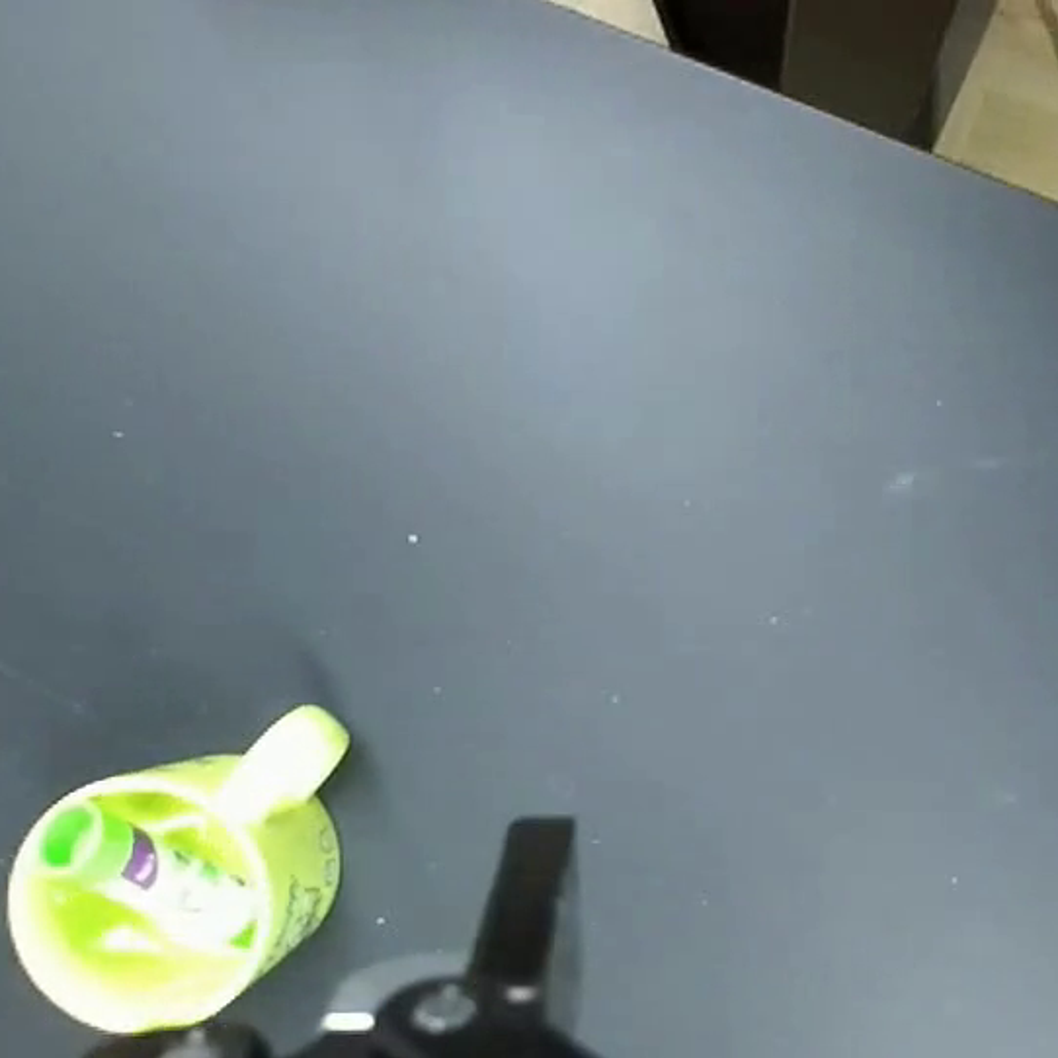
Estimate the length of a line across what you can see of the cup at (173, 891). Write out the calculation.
Real size: about 11.7 cm
Opposite edges: (16, 948), (334, 833)
Apparent size = sqrt((334 - 16)^2 + (948 - 833)^2) = 338 px
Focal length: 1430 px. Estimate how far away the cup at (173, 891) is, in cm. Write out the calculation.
Distance = focal length * real size / apparent size = 1430 * 11.7 / 338 = 49.5 cm
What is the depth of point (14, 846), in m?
0.570
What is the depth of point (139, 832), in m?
0.483
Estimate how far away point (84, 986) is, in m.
0.483
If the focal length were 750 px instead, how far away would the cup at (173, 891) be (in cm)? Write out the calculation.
Distance = focal length * real size / apparent size = 750 * 11.7 / 338 = 26.0 cm
